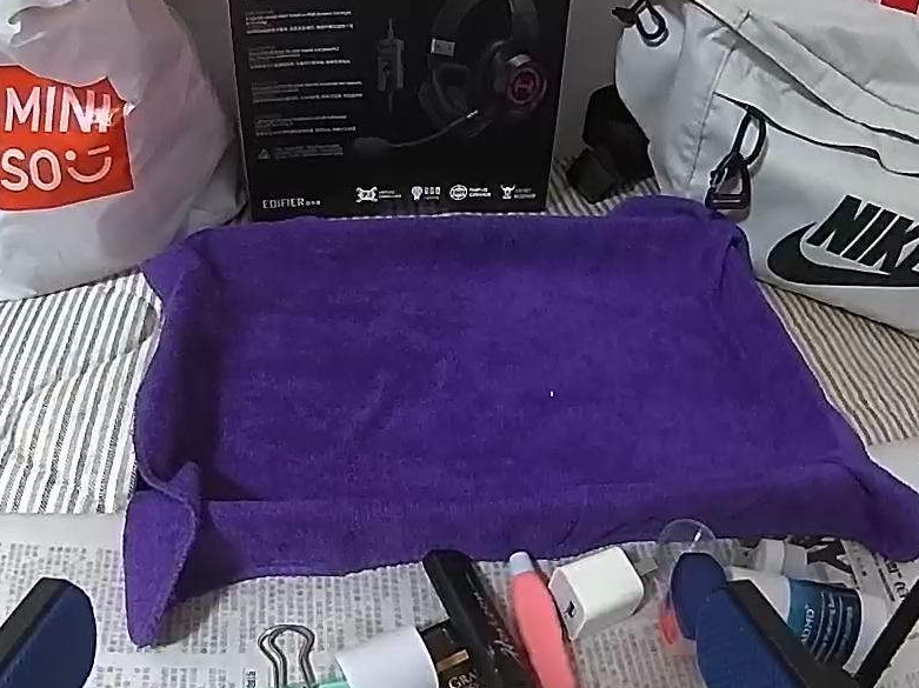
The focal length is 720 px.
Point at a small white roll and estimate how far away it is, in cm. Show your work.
Position in the image: (393, 669)
Endpoints: (349, 686), (429, 653)
Size in the image = sqrt((429 - 349)^2 + (686 - 653)^2) = 87 px
Real size: about 3.1 cm
Depth = focal length * real size / size in the image = 720 * 3.1 / 87 = 25.7 cm
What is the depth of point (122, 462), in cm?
34.6
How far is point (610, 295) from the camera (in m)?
0.429
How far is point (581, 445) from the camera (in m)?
0.346
